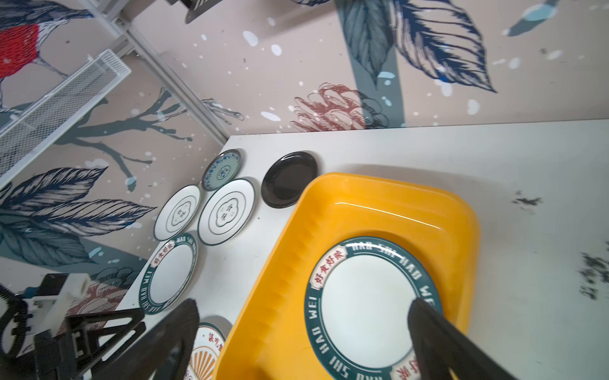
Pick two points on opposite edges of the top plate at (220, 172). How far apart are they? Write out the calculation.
Real size ≈ 15.0 cm
Opposite edges: (202, 186), (240, 154)
Size in the image = sqrt((240 - 202)^2 + (186 - 154)^2) = 50 px
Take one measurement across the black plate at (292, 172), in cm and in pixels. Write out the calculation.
Real size ≈ 14.9 cm
Opposite edges: (267, 204), (308, 153)
Size in the image = sqrt((308 - 267)^2 + (204 - 153)^2) = 65 px
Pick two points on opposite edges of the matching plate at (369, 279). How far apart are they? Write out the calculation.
Real size ≈ 17.9 cm
Opposite edges: (304, 308), (442, 308)
Size in the image = 442 - 304 = 138 px
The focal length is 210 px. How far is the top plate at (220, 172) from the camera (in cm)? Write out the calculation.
Distance from the camera = focal length * real size / size in the image = 210 * 15.0 / 50 = 63.0 cm
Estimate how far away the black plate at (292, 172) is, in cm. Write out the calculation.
Distance from the camera = focal length * real size / size in the image = 210 * 14.9 / 65 = 48.1 cm
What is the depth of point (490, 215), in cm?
30.0
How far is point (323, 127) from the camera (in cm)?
58.0
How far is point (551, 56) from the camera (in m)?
0.290
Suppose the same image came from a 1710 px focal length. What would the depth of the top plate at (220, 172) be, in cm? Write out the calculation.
Distance from the camera = focal length * real size / size in the image = 1710 * 15.0 / 50 = 513.0 cm
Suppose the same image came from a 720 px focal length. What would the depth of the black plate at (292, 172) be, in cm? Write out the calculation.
Distance from the camera = focal length * real size / size in the image = 720 * 14.9 / 65 = 165.0 cm
